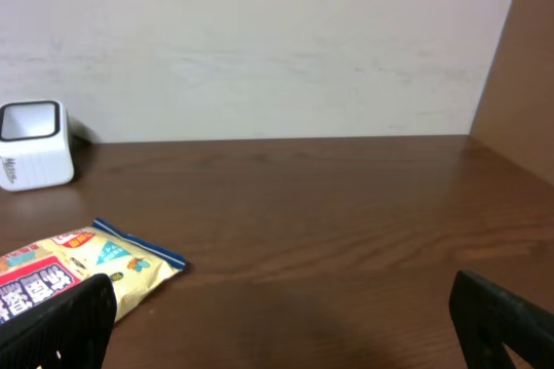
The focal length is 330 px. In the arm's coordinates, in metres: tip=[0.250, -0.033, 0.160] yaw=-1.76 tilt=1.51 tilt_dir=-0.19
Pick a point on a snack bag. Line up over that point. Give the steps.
Snack bag: at (18, 280)
Spot straight below the gripper: below the picture
Offset right in the picture ≈ -0.195 m
Offset up in the picture ≈ 0.118 m
Picture right, in the arm's axes = (cos(yaw), sin(yaw)) = (cos(-1.76), sin(-1.76)) = (-0.188, -0.982)
Picture up, in the arm's axes = (-sin(yaw), cos(yaw)) = (0.982, -0.188)
Move = offset right × picture right + offset up × picture up = -0.195 × (-0.188, -0.982) + 0.118 × (0.982, -0.188) = (0.153, 0.169) m
Goal = tip + move = (0.250, -0.033) + (0.153, 0.169) = (0.403, 0.136) m
Length of the move = √(0.153² + 0.169²) = 0.228 m
Lined up to begin with (within 0.02 m)? 0.228 ≥ 0.02, so no
